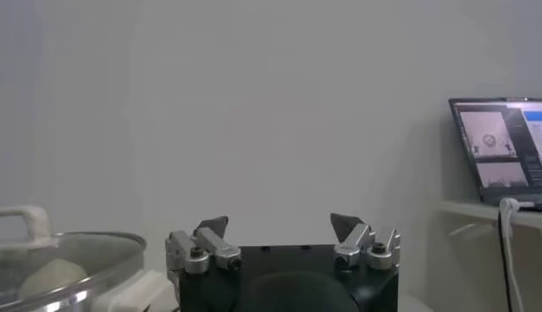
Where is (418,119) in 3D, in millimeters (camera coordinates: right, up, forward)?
(350, 100, 665)

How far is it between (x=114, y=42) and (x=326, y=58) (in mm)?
489

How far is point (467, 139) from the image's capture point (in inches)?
24.17

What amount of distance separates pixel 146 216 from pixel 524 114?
0.91 metres

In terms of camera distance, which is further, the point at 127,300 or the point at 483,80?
the point at 483,80

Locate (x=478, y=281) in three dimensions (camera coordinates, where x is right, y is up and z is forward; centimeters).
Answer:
(43.2, -25.4, 58.1)

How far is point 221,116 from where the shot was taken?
64.6 cm

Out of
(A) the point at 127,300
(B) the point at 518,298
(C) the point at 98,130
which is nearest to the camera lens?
(A) the point at 127,300

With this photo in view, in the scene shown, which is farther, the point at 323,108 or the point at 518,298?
the point at 323,108

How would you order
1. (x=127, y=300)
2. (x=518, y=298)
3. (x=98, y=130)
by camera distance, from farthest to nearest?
(x=98, y=130), (x=518, y=298), (x=127, y=300)

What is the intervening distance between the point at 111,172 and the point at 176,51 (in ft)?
1.03

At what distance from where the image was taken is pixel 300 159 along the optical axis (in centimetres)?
64.7

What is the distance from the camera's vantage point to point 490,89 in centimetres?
68.3

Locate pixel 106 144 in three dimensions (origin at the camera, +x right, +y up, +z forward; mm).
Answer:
(-381, 38, 633)

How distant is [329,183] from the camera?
0.65 metres

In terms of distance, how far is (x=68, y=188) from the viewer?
62.7cm

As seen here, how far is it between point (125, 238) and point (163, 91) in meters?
0.36

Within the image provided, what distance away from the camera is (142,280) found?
11.92 inches

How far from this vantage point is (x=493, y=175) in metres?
0.59

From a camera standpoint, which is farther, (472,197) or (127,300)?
(472,197)

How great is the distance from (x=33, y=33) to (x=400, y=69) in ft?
2.79

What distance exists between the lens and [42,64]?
62.4 centimetres

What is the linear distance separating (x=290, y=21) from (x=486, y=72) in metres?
0.50
